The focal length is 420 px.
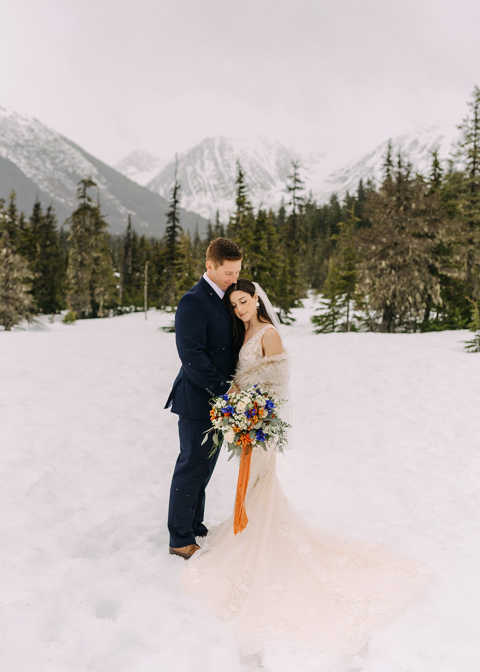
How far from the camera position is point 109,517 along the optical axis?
5.22m

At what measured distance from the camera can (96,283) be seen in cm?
3612

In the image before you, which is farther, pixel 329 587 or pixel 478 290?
pixel 478 290

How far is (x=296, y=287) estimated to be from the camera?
29.8m

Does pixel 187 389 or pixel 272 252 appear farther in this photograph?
pixel 272 252

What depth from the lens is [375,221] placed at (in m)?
19.4

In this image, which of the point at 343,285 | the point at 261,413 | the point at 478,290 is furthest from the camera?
the point at 343,285

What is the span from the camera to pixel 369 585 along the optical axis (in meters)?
3.82

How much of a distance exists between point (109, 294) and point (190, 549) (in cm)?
3572

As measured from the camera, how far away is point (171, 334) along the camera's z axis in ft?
73.8

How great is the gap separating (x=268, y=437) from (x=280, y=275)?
22.1 metres

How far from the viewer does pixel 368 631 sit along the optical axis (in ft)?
10.8

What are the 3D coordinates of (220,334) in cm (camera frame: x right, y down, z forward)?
(-20, -1, 420)

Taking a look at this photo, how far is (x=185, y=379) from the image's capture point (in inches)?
169

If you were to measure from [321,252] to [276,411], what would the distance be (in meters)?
61.4

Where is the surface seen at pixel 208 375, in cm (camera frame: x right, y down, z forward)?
(-30, 39, 405)

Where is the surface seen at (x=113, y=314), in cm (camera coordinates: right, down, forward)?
(-1273, -218, 4191)

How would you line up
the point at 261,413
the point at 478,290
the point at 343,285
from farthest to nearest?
the point at 343,285 > the point at 478,290 > the point at 261,413

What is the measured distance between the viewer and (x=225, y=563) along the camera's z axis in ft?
13.1

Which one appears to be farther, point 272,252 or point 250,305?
point 272,252

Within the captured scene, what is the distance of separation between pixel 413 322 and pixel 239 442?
693 inches

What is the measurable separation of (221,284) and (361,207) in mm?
70583

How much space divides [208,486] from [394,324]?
1584 cm
